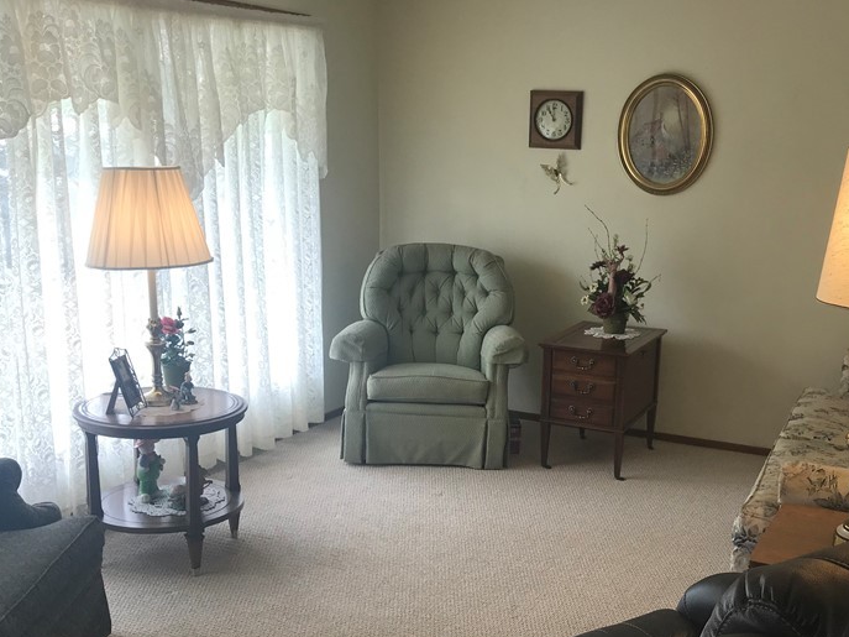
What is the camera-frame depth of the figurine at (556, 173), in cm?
538.4
